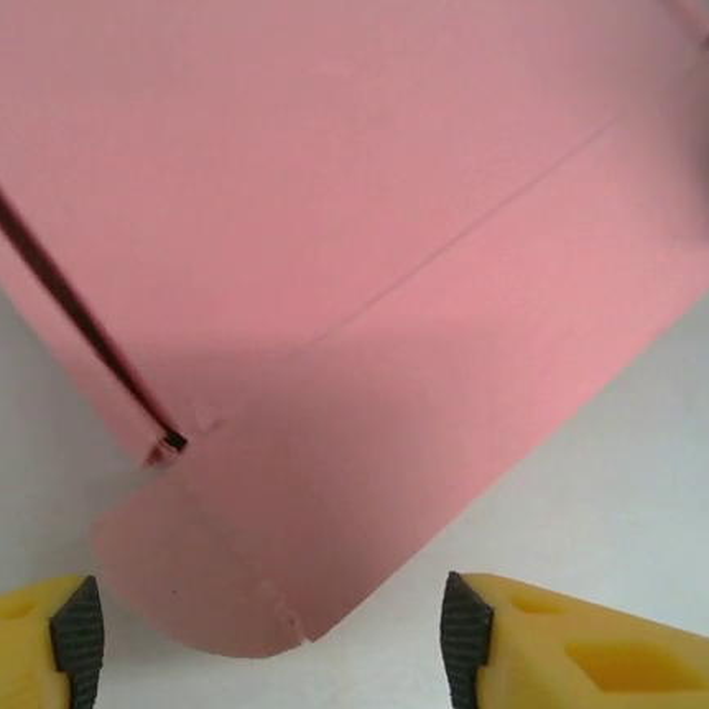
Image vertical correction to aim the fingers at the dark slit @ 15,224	Up.
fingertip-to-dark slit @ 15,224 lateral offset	44 mm to the left.
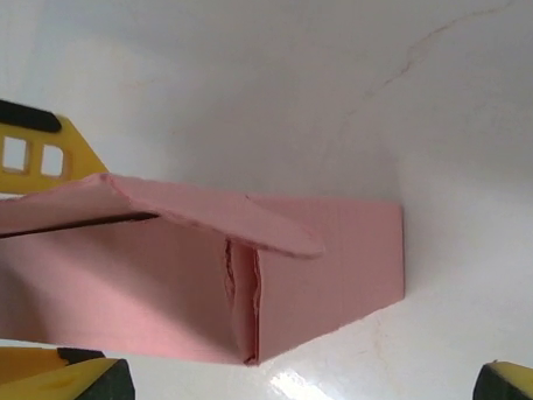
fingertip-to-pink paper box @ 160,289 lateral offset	39 mm to the left.
